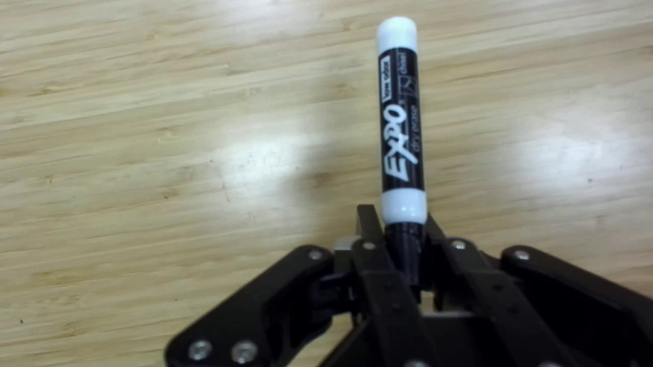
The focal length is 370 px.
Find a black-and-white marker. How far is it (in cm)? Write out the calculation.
Position in the image: (404, 209)
Edges: (381, 122), (420, 119)
Size in pixels = √((420 − 381)² + (122 − 119)²) = 39 px
Physical size ≈ 1.6 cm
Distance = focal length × physical size ÷ size in pixels = 370 × 1.6 ÷ 39 = 15.2 cm
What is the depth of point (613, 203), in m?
0.204
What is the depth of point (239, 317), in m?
0.092
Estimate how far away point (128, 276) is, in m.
0.212
